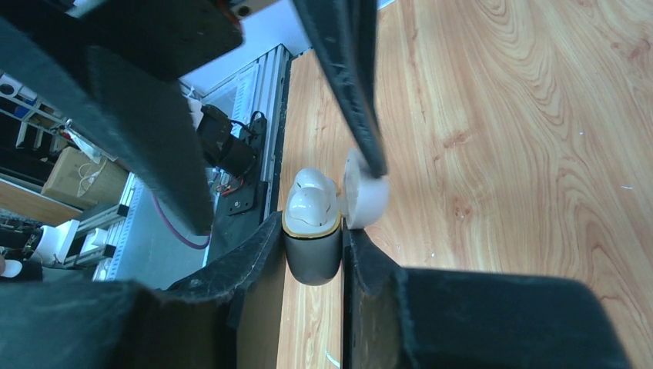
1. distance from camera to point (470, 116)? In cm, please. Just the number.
39.4
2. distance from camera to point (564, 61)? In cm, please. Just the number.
35.4
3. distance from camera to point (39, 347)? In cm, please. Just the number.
3.0
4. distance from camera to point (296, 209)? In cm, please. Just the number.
12.2
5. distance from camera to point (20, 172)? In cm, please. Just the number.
356.5
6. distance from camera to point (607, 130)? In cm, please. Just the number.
30.4
